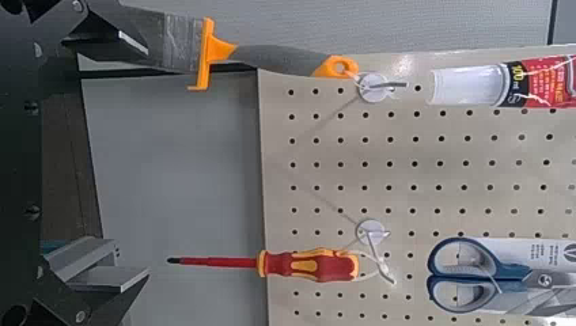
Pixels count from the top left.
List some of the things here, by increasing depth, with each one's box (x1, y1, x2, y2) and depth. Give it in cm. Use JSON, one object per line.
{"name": "red white glue tube", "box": [429, 56, 576, 109], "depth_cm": 22.9}
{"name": "blue handled scissors", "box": [427, 238, 576, 314], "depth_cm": 27.0}
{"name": "red yellow screwdriver", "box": [167, 247, 359, 283], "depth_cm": 28.2}
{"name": "beige pegboard", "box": [259, 46, 576, 326], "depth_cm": 35.6}

